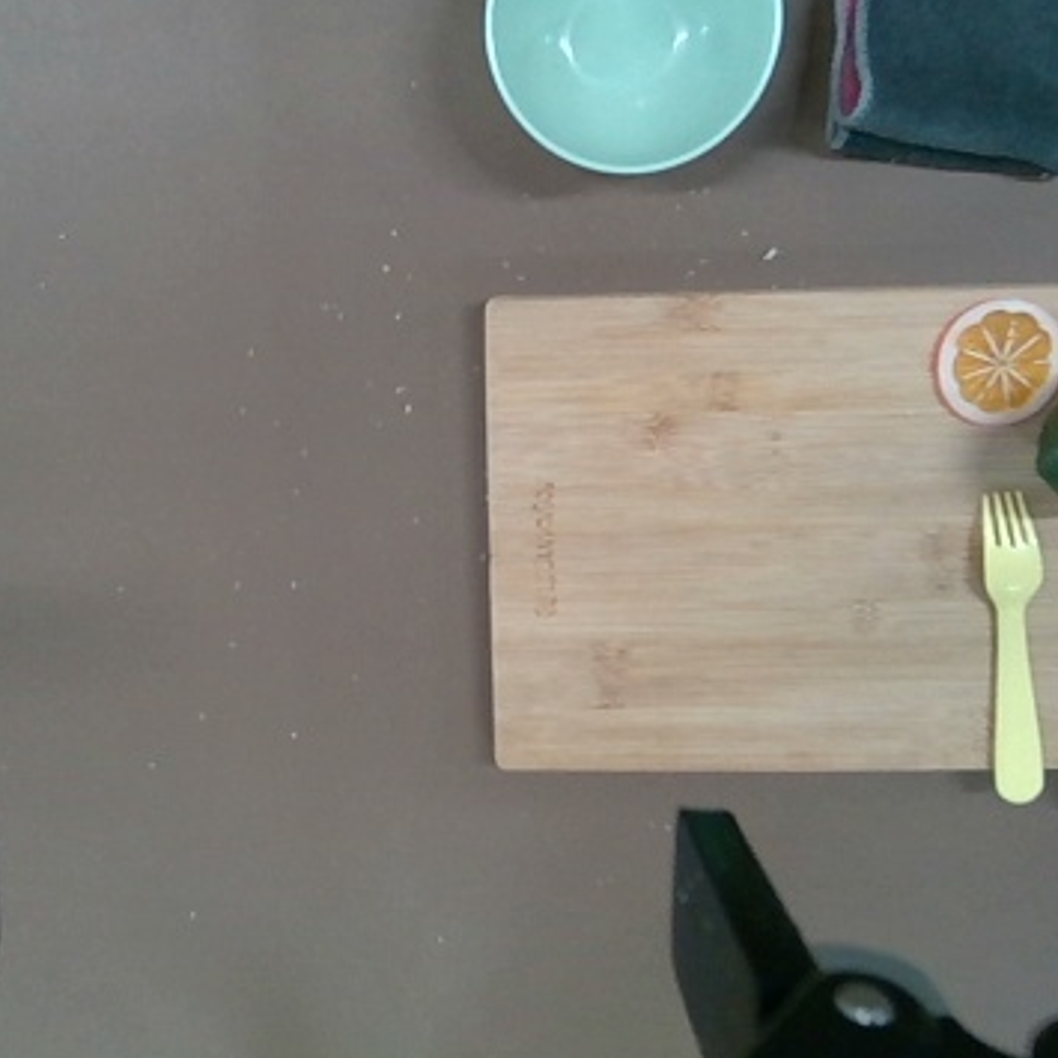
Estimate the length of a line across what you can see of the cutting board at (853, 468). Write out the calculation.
Actual size ≈ 23.6 cm
Endpoints: (851, 290), (857, 767)
Apparent size = √((857 - 851)² + (767 - 290)²) = 477 px
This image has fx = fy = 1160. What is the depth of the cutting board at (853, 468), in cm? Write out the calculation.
Distance from the camera = focal length × actual size / apparent size = 1160 × 23.6 / 477 = 57.4 cm
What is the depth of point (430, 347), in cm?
55.7
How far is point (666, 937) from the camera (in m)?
0.613
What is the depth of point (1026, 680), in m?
0.550
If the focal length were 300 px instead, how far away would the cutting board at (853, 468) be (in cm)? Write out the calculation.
Distance from the camera = focal length × actual size / apparent size = 300 × 23.6 / 477 = 14.8 cm
